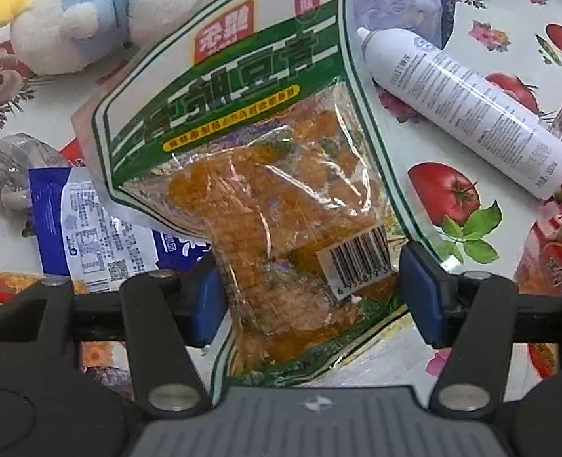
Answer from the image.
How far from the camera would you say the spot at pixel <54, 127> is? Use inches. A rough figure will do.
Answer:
15 inches
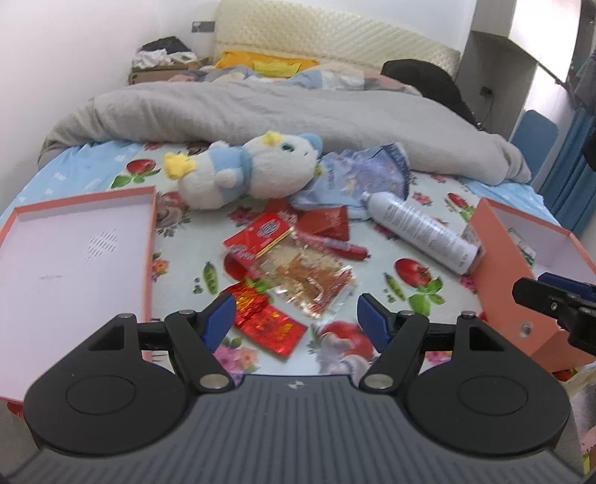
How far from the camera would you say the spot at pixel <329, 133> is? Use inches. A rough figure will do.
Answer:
25 inches
